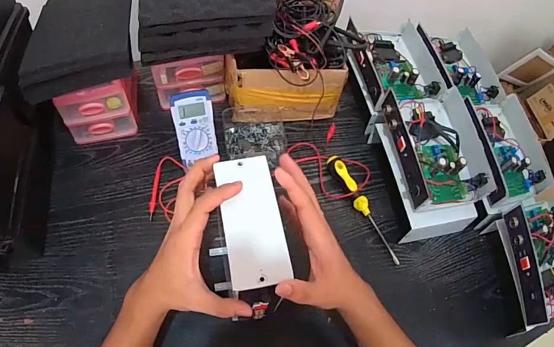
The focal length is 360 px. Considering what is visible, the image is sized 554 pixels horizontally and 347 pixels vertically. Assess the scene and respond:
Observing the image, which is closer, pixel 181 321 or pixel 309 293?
pixel 309 293

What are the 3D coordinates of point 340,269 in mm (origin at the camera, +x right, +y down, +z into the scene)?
(71, 104, 384)

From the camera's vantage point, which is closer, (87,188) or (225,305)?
(225,305)

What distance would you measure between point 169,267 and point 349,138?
1.478ft

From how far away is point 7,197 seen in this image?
40.6 centimetres

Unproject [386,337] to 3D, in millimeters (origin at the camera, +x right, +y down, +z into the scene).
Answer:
(134, 190, 384)

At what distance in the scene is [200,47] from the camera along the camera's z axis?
0.540 meters

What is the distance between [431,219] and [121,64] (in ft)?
1.756

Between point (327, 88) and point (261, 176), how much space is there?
0.989ft

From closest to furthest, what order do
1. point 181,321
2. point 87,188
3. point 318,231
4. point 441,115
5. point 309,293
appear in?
point 309,293 < point 318,231 < point 181,321 < point 87,188 < point 441,115

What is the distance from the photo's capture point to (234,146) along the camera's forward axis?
0.651 meters

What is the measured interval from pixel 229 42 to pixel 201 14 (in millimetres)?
90

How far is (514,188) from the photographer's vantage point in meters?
0.590

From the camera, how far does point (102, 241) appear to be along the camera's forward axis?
0.536 meters

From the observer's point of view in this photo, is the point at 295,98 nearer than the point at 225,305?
No

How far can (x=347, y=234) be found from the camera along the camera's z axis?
1.951 feet

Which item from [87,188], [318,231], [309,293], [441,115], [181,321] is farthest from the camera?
[441,115]

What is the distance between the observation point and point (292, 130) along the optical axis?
0.698m

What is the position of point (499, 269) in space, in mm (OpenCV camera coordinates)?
(430, 177, 580)

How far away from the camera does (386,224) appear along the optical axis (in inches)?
23.68

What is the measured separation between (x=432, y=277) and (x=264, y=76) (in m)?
0.441

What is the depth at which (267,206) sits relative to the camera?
0.372 meters

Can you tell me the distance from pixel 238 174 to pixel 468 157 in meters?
0.438
